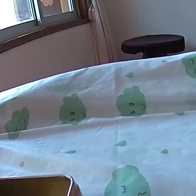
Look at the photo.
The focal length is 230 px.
Has the tin at (10, 185) got more than 40 cm of space between it and the camera? Write 1 for yes and 0 for no. 0
Less than 30 cm between the lens and the spot at (53, 176)? Write 1 for yes and 0 for no. 1
How far back from the lens is the spot at (89, 51)? 228.5 cm
what's the real distance the tin at (10, 185) to the spot at (11, 169) 9.5 cm
Find the distance between the spot at (114, 95) and the camera. 33.7 cm
Distance of the spot at (154, 169) from the lens? 20.8 cm
From this vantage point, how far off is the spot at (130, 22)? 239.8 cm
